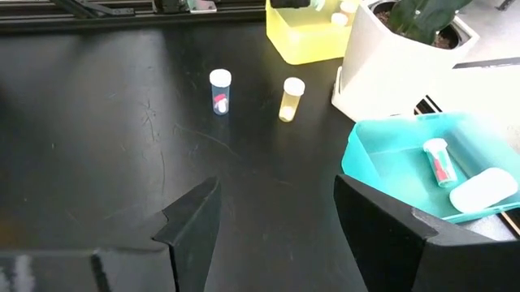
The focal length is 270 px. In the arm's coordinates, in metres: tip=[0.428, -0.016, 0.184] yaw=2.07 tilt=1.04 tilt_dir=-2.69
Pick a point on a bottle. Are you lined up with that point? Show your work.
Bottle: pixel (438, 161)
Going straight down, the gripper lands at: (254, 283)
Offset right in the picture ~ 0.236 m
Offset up in the picture ~ 0.143 m
Picture right, in the arm's axes = (cos(yaw), sin(yaw)) = (cos(2.07), sin(2.07)) = (-0.479, 0.878)
Picture up, in the arm's axes = (-sin(yaw), cos(yaw)) = (-0.878, -0.479)
Move = offset right * picture right + offset up * picture up = 0.236 * (-0.479, 0.878) + 0.143 * (-0.878, -0.479) = (-0.239, 0.139) m
New position = tip + move = (0.428, -0.016) + (-0.239, 0.139) = (0.189, 0.123) m
Distance to move = sqrt((-0.239)**2 + 0.139**2) = 0.276 m
Lined up (within 0.02 m)? 0.276 >= 0.02, so no
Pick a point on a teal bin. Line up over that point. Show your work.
Teal bin: pixel (422, 171)
Going straight down, the gripper lands at: (254, 283)
Offset right in the picture ~ 0.221 m
Offset up in the picture ~ 0.137 m
Picture right, in the arm's axes = (cos(yaw), sin(yaw)) = (cos(2.07), sin(2.07)) = (-0.479, 0.878)
Picture up, in the arm's axes = (-sin(yaw), cos(yaw)) = (-0.878, -0.479)
Move = offset right * picture right + offset up * picture up = 0.221 * (-0.479, 0.878) + 0.137 * (-0.878, -0.479) = (-0.226, 0.128) m
New position = tip + move = (0.428, -0.016) + (-0.226, 0.128) = (0.202, 0.112) m
Distance to move = sqrt((-0.226)**2 + 0.128**2) = 0.260 m
Lined up to begin with (within 0.02 m)? 0.260 >= 0.02, so no
